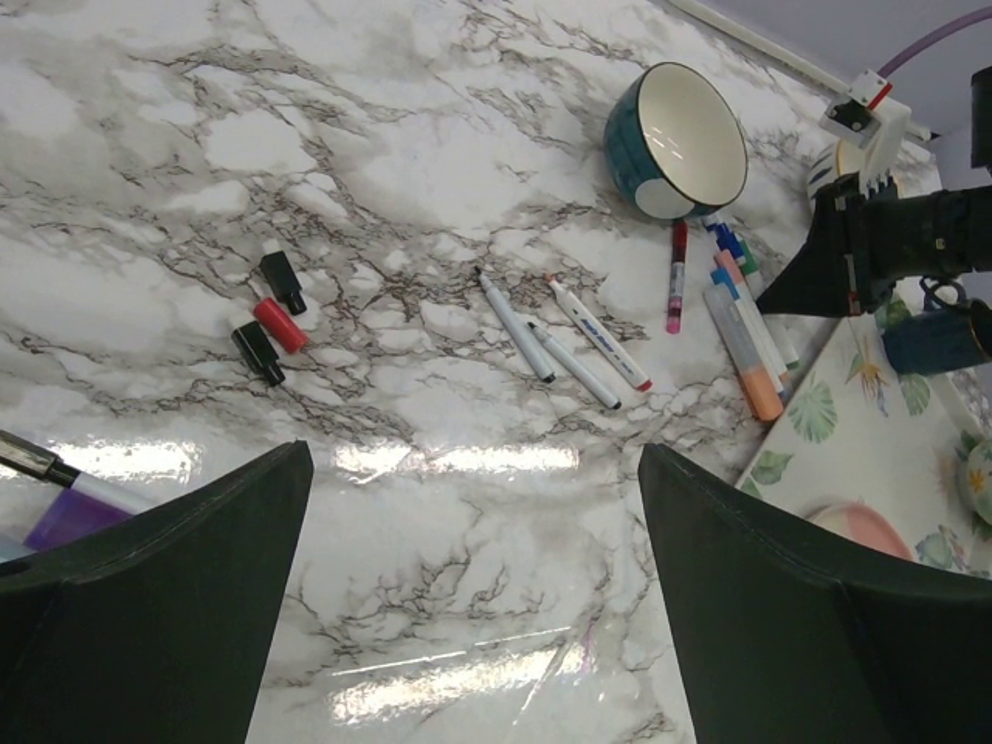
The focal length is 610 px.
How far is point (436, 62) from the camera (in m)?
0.41
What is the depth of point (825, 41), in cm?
66.9
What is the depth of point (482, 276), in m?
0.39
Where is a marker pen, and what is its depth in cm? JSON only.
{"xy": [591, 326], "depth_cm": 42.2}
